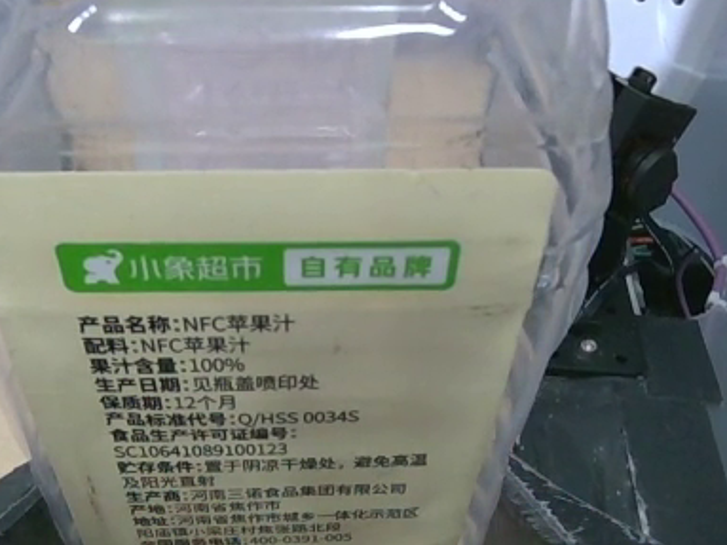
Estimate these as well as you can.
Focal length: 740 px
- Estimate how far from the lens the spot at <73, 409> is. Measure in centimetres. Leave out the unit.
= 8
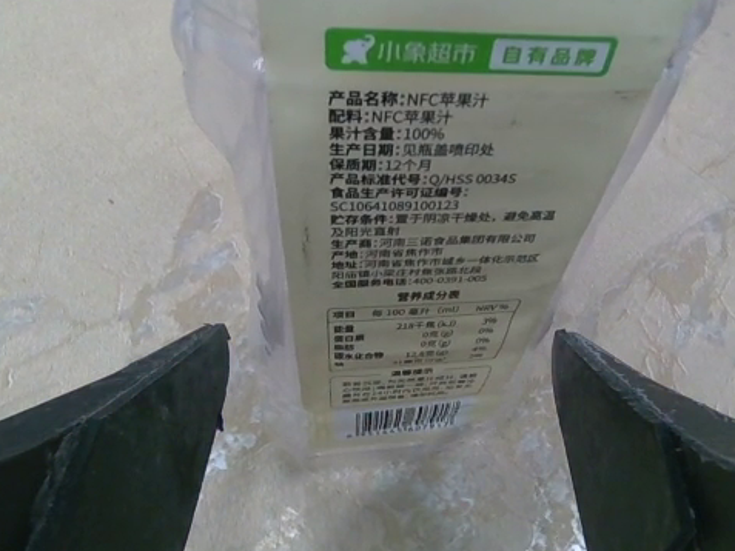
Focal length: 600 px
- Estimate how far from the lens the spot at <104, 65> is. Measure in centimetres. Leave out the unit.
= 29
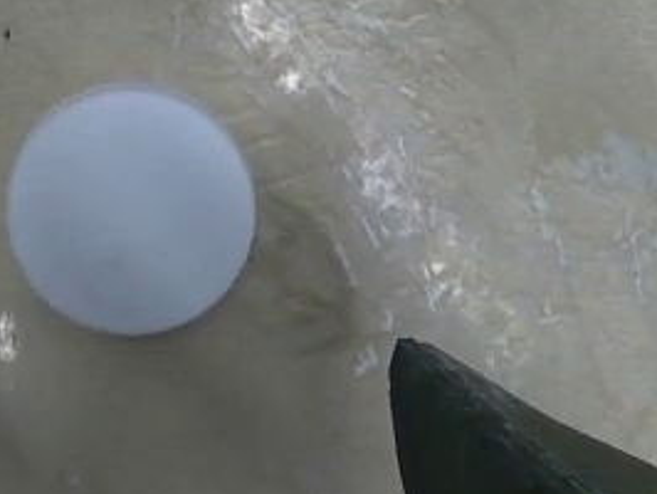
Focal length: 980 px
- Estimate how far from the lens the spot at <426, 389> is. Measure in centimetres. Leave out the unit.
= 13
